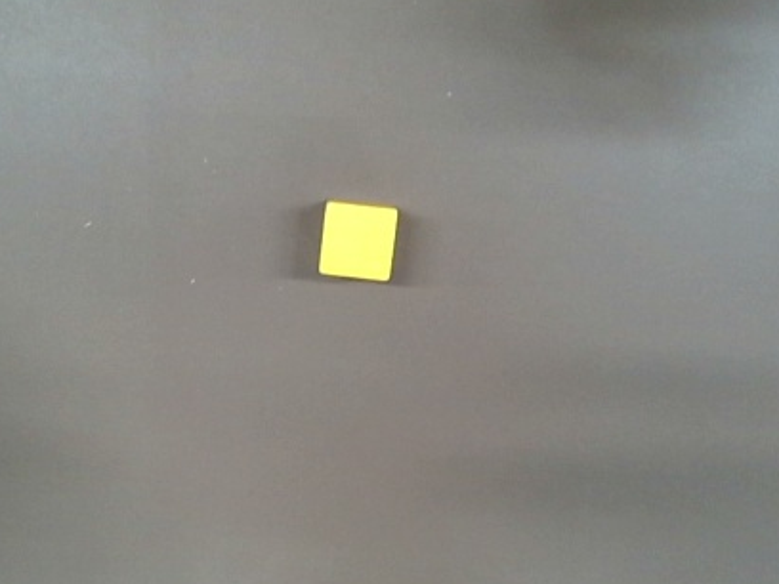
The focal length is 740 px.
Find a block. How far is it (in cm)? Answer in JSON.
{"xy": [361, 231], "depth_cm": 51.3}
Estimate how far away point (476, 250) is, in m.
0.56
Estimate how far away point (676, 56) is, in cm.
51.6
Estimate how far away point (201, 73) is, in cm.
53.3
